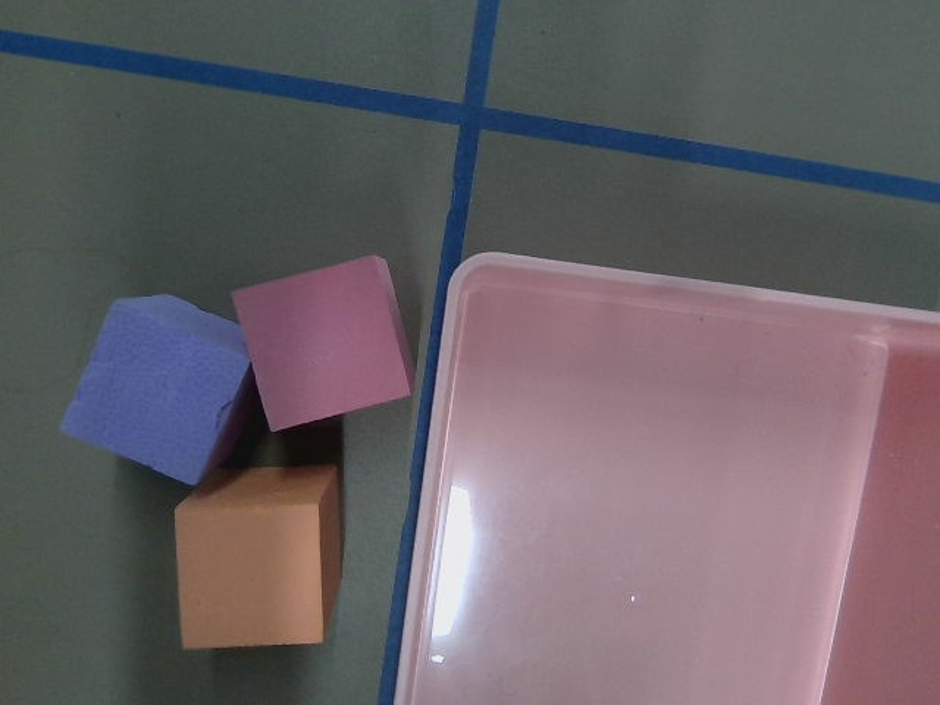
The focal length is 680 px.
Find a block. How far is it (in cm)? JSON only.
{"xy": [325, 334], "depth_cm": 27.9}
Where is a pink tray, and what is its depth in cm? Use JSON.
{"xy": [680, 498], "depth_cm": 35.4}
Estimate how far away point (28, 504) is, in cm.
33.8
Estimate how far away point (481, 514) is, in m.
0.350
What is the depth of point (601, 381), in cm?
34.4
